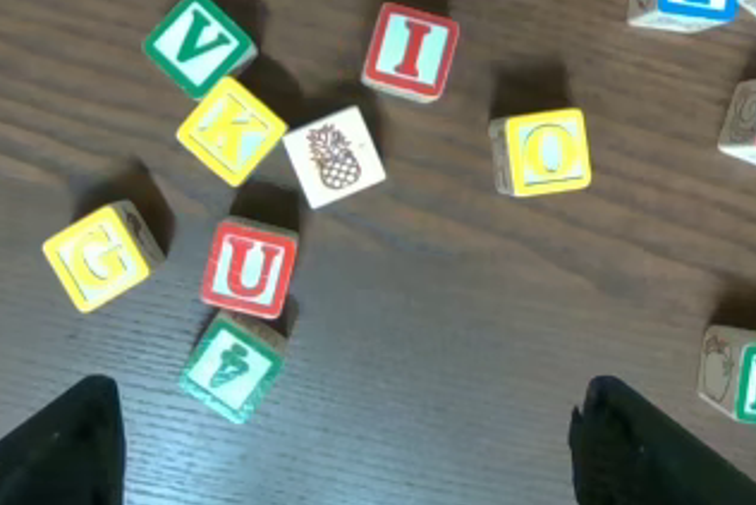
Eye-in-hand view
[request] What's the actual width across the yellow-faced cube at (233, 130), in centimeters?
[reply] Approximately 3 cm.
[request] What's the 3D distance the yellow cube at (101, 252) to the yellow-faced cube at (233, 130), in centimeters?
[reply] I get 7 cm.
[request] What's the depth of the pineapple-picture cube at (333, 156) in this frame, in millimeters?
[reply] Somewhere near 286 mm.
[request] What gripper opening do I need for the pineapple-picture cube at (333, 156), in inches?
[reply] Looks like 1 in.
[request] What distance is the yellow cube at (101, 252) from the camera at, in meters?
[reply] The yellow cube at (101, 252) sits about 0.28 m away.
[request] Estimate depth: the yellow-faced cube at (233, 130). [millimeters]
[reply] Roughly 285 mm.
